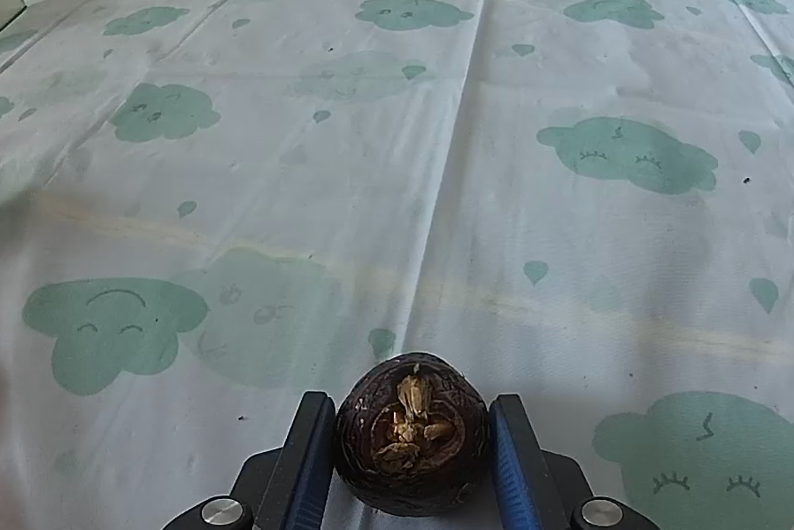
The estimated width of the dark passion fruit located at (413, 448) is 34 millimetres.
